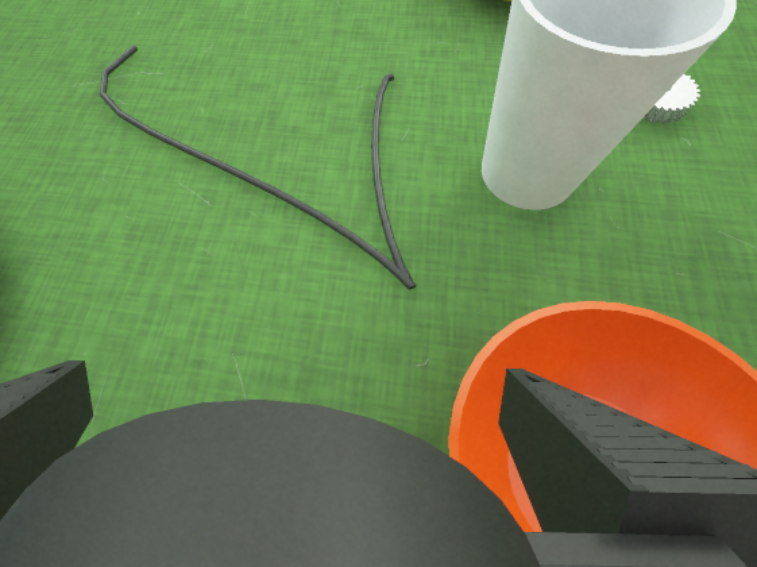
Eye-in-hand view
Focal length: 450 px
Am I, at my fingertips, closer than 7.5 cm to the cup? (Y/N)
Answer:
N
For the fingers to point straight at the spot at (0, 95), how much horizontal and vertical travel is needed? Reply in plain English.
Answer:
Go 20.7 cm left and 7.7 cm up.
Looking through the wrist camera, do I go up or down to face the spot at (304, 65) head-on? Reply in plain English.
Answer:
The answer is up.
